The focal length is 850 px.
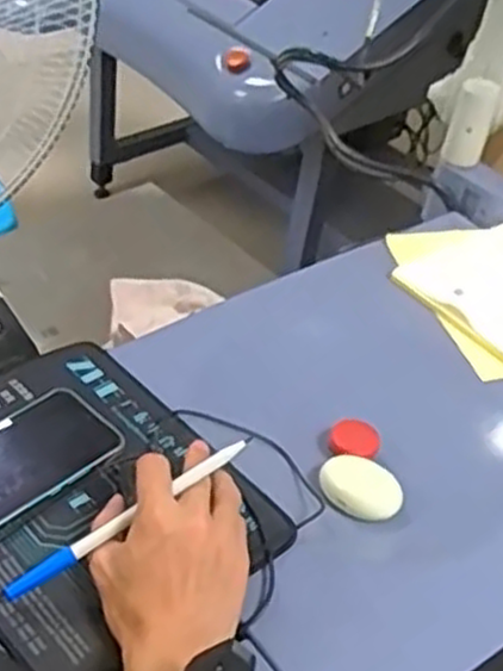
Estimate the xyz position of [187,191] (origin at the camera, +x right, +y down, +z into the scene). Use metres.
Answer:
(-0.199, -0.434, 2.650)

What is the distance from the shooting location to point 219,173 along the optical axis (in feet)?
8.735

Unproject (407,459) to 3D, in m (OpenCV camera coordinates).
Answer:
(0.121, 0.098, 0.671)

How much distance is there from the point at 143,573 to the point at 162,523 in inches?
1.21

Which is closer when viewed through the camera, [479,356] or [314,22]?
[479,356]

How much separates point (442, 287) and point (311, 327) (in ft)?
0.437

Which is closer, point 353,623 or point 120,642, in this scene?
point 120,642

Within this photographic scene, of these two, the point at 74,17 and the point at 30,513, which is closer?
the point at 30,513

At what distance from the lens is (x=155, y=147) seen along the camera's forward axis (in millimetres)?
2528

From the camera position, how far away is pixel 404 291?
0.804 meters

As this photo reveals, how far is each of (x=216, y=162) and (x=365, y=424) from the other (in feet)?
6.665

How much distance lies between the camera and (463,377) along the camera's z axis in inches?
29.05

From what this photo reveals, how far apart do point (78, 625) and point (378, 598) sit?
0.197 metres

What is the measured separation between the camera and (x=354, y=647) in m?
0.521

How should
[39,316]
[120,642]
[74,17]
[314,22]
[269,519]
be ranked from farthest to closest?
1. [314,22]
2. [39,316]
3. [74,17]
4. [269,519]
5. [120,642]

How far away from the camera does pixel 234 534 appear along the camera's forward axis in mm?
515

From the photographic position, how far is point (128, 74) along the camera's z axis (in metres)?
2.299

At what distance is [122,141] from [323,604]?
2074 millimetres

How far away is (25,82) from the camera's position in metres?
0.891

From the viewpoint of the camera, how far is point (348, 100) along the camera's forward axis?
1478 millimetres

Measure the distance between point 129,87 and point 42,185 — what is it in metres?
0.358

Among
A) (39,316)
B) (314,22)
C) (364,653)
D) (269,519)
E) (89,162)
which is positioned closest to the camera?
(364,653)

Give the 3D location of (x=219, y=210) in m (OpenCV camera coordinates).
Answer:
(-0.102, -0.381, 2.685)
